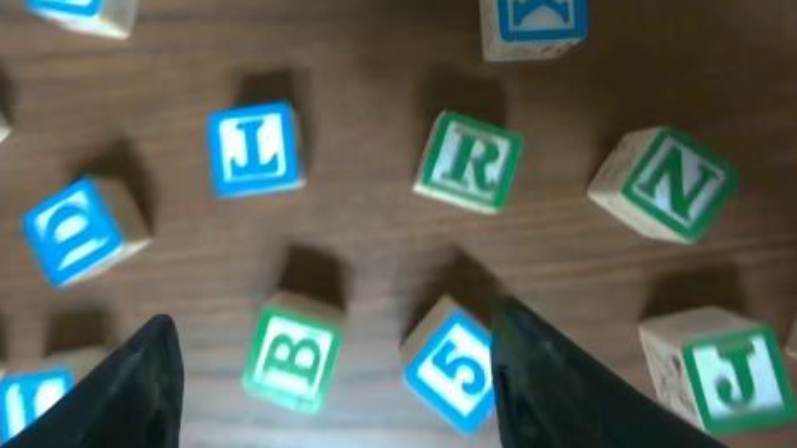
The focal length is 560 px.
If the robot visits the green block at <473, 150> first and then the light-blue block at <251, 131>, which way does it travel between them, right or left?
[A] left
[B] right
[A] left
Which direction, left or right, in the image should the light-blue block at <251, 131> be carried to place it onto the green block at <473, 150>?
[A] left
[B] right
[B] right
